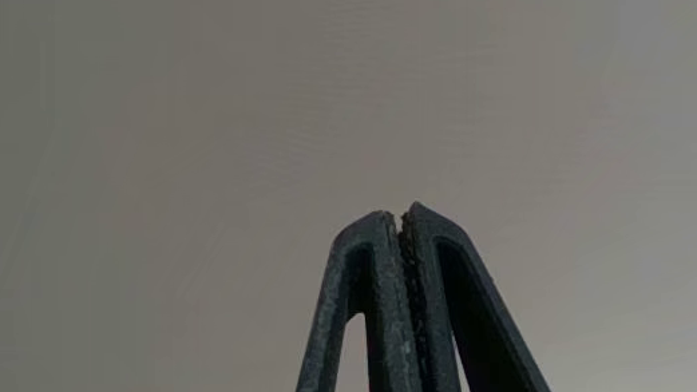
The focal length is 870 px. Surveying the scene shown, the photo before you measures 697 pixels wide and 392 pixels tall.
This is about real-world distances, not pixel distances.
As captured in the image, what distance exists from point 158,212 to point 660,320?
41.1 centimetres

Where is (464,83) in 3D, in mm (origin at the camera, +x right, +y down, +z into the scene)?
(78, -73, 597)

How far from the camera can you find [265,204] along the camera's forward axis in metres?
0.666

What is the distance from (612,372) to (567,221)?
17.0 centimetres

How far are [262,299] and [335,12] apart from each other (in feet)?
0.854

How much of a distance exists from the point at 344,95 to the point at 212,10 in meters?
0.105

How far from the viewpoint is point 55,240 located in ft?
2.310

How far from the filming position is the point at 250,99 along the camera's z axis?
2.017 ft

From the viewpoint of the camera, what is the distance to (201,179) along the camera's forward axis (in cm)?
65.7

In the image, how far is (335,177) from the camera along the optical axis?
25.54 inches

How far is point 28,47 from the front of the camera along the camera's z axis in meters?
0.604

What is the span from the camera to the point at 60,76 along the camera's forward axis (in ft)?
2.021

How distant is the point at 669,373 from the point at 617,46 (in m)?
0.315

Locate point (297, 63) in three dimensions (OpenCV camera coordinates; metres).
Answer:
(-0.034, -0.087, 0.597)

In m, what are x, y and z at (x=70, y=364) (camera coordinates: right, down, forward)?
(-0.257, 0.157, 0.791)

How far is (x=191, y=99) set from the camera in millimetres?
618

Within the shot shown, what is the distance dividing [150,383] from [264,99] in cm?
32.8

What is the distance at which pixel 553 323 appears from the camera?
714mm
